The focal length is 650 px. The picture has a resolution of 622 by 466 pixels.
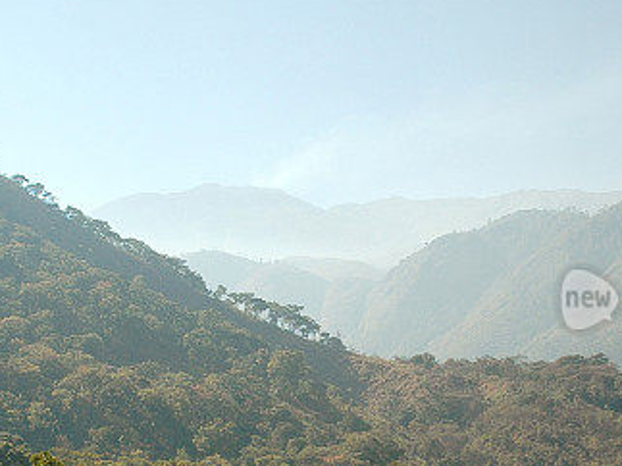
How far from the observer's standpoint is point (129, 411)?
245ft

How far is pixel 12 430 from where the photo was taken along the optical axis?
66556mm

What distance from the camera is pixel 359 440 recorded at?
78.5m

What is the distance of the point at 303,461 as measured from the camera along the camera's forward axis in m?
68.9

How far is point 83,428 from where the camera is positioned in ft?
234

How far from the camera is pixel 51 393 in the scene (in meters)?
72.7

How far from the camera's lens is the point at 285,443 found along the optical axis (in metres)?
77.6

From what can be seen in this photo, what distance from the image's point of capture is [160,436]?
74382mm
